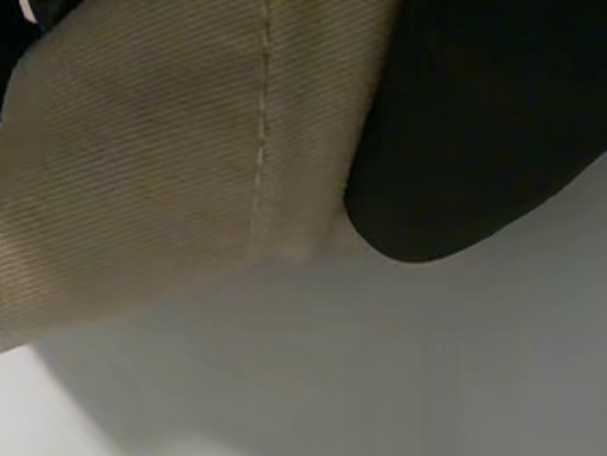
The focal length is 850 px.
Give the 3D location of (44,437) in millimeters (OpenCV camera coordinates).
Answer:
(-50, 40, 156)

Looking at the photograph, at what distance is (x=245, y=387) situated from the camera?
0.454ft

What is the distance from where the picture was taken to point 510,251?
12.9cm

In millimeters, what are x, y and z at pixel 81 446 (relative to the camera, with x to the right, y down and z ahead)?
(-41, 40, 151)

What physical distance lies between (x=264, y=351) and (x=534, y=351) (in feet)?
0.141

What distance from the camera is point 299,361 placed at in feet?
0.444

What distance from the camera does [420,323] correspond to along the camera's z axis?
129 mm

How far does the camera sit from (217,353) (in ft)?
0.473

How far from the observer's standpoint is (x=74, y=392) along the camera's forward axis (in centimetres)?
15.8

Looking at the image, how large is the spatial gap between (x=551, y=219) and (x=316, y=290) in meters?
0.037

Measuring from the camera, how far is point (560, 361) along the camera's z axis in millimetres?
116

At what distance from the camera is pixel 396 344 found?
0.129 metres

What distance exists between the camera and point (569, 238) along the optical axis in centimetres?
12.5

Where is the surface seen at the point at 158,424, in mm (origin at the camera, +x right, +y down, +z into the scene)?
(-25, 34, 144)
